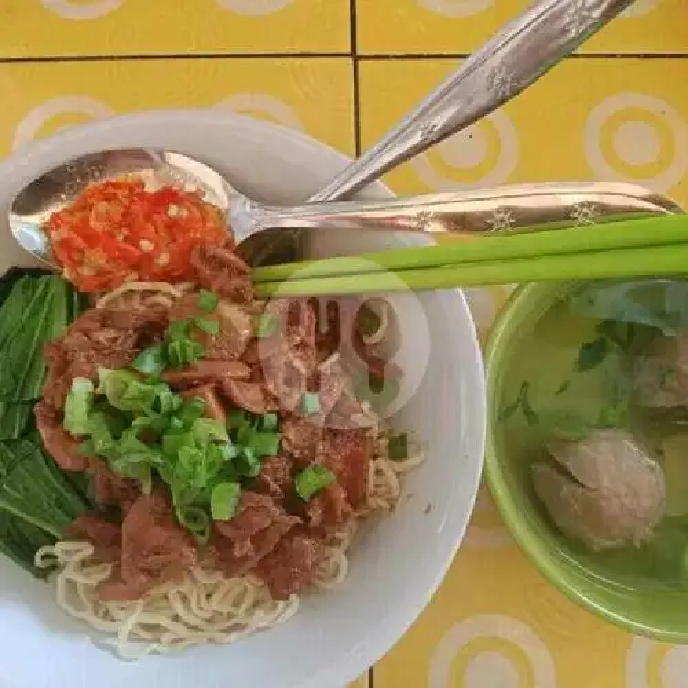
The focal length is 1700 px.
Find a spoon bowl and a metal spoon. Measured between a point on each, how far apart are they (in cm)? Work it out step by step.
Spoon bowl: at (102, 171), depth ≈ 49.1 cm
Metal spoon: at (335, 216), depth ≈ 48.0 cm
Difference in the image plane ≈ 6.9 cm
Depth difference = 49.1 − 48.0 = 1.1 cm
Total distance = √(difference in the image plane² + depth difference²) = √(6.9² + 1.1²) = 7.0 cm
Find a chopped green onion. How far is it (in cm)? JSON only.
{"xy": [127, 391], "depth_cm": 47.1}
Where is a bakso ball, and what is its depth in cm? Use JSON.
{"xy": [602, 490], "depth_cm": 51.5}
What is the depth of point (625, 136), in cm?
56.1
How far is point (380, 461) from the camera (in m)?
0.497
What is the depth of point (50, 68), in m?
0.549
